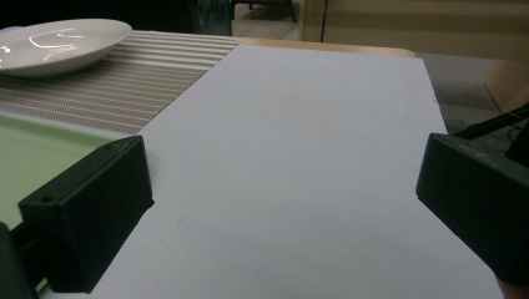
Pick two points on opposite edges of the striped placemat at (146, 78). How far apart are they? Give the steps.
True span ≈ 27.0 cm
Endpoints: (33, 116), (233, 49)
Span in the image = sqrt((233 - 33)^2 + (116 - 49)^2) = 211 px
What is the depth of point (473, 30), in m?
1.260
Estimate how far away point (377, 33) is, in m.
1.358
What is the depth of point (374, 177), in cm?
19.9
